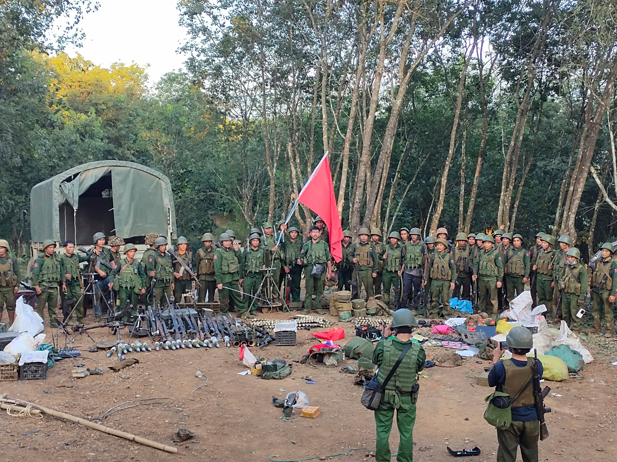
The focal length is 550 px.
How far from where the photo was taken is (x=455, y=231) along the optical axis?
88.5 feet

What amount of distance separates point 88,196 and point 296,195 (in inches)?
300

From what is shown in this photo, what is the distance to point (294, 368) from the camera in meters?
8.97

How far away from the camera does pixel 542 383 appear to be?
329 inches

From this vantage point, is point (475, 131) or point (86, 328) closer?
point (86, 328)

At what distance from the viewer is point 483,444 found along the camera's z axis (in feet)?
20.2

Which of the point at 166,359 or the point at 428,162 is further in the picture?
the point at 428,162

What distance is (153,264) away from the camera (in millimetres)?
11938

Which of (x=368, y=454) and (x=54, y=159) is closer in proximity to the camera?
(x=368, y=454)

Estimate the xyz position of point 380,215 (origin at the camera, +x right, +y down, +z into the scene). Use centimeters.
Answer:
(342, -76, 2627)

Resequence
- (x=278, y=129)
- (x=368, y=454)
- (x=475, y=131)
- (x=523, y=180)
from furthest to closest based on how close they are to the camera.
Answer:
(x=278, y=129)
(x=475, y=131)
(x=523, y=180)
(x=368, y=454)

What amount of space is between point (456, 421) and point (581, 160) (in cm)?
1302

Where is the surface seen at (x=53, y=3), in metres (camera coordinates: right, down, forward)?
(-7.79, -6.98, 16.94)

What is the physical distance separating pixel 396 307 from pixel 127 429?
27.8 feet

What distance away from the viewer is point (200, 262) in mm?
12672

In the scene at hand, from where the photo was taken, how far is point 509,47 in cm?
2116

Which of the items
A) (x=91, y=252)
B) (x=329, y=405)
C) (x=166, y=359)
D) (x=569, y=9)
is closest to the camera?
(x=329, y=405)

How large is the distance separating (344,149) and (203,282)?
7251 mm

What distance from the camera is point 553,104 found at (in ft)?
83.6

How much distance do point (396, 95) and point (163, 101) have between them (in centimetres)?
2317

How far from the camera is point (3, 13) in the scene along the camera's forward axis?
15.6 m

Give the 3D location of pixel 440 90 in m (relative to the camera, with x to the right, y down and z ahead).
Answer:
(5.95, -6.33, 25.00)

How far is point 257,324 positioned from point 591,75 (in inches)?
449
